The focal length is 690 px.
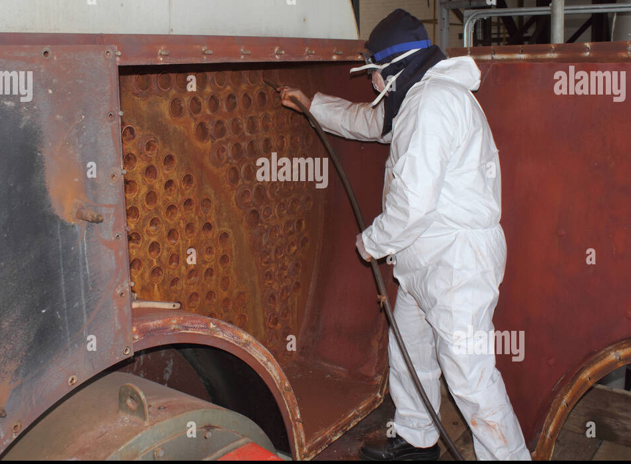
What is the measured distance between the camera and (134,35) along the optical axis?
161 centimetres

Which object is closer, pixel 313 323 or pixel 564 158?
pixel 564 158

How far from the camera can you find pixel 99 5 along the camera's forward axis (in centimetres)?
163

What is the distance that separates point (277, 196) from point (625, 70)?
1341 mm

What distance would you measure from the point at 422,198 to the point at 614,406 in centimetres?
208

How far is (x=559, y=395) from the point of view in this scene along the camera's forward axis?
263 centimetres

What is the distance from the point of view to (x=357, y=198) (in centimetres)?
316

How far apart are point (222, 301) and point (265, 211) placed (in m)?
0.40

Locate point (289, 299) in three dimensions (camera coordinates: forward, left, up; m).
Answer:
(2.94, 0.11, -0.28)

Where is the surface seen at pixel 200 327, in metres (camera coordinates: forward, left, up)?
(1.80, 0.30, -0.25)

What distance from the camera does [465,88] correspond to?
259 cm

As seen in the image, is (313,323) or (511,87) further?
(313,323)

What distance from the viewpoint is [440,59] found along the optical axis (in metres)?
2.62

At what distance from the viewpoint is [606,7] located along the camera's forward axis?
270 cm

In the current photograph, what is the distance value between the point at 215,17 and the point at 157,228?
27.2 inches

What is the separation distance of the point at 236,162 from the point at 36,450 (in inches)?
50.2

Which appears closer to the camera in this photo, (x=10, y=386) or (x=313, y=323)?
(x=10, y=386)

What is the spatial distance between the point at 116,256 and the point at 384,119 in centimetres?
147

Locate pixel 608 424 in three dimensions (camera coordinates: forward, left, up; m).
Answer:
(3.62, -1.50, -0.98)

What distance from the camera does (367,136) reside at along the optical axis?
2.84 meters

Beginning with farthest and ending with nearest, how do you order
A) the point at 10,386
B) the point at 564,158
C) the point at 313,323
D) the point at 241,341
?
1. the point at 313,323
2. the point at 564,158
3. the point at 241,341
4. the point at 10,386

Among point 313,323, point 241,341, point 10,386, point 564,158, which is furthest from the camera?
point 313,323

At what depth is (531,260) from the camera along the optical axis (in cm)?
266
